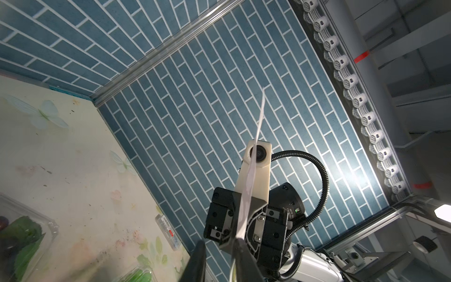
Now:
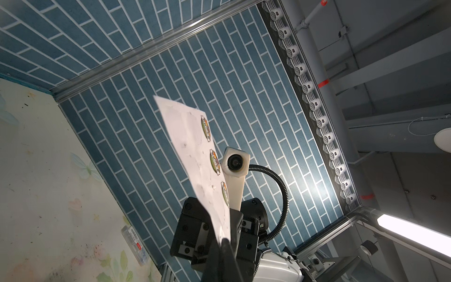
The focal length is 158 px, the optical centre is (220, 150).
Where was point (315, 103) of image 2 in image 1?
[350, 80]
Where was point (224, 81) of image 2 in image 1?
[244, 68]
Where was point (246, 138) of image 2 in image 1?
[270, 125]
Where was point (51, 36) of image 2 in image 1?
[86, 47]
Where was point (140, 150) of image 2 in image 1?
[167, 145]
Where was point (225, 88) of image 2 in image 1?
[246, 75]
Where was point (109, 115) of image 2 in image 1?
[138, 114]
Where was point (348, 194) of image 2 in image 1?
[395, 182]
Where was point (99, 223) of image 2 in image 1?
[136, 211]
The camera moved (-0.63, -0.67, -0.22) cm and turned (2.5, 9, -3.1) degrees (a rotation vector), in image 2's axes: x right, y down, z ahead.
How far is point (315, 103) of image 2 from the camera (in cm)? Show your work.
Same point in image 1: (350, 80)
Lens distortion: small
With the camera's turn undone = (350, 80) rotated by (-2.5, -9, 3.1) degrees = (314, 101)
Shift in y = 101 − 103 = -2 px, too small to triangulate
Estimated depth ≈ 71.4 cm
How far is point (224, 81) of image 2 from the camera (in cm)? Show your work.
Same point in image 1: (244, 68)
Lens distortion: small
With the camera's turn undone = (244, 68) rotated by (-2.5, -9, 3.1) degrees = (223, 78)
Shift in y = 78 − 81 = -3 px, too small to triangulate
Estimated depth ≈ 66.1 cm
